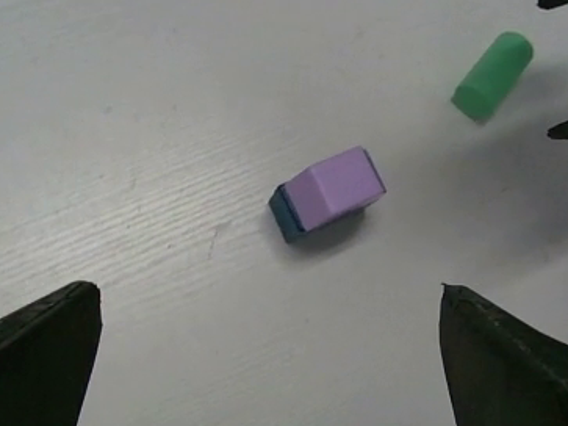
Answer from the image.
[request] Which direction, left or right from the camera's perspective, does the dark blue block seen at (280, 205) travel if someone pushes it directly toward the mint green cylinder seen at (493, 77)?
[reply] Right
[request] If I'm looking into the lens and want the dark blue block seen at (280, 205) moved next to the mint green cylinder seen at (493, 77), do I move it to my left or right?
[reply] Left
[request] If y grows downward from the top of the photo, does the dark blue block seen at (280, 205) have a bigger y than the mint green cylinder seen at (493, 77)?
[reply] Yes
